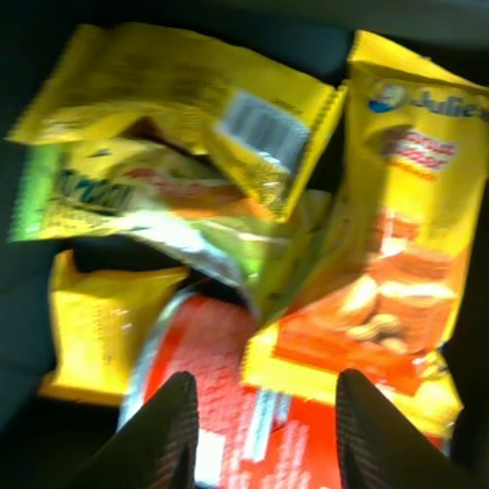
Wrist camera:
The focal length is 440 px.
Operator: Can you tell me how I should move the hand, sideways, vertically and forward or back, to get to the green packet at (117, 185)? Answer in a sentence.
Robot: In gripper coordinates, the offset from the fingertips to the green packet at (117, 185) is 0.051 m to the left, 0.025 m up and 0.077 m forward.
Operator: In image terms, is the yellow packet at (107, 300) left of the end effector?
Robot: yes
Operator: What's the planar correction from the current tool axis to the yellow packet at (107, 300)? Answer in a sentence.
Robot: The in-plane displacement from the gripper axis to the yellow packet at (107, 300) amounts to 0.063 m to the left and 0.024 m down.
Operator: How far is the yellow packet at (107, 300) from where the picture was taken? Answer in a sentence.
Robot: The image puts the yellow packet at (107, 300) at a depth of 0.178 m.
